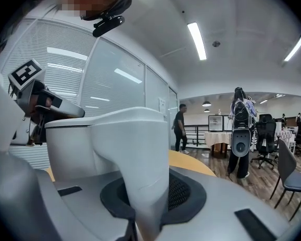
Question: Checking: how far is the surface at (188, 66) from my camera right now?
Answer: 9.4ft

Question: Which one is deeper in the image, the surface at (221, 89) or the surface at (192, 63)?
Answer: the surface at (192, 63)

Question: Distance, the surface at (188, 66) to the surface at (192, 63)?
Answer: 0.8ft

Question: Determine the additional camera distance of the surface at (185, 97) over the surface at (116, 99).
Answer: 6.7ft

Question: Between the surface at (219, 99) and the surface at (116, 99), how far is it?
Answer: 18.4ft

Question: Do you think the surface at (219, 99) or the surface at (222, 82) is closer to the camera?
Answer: the surface at (222, 82)

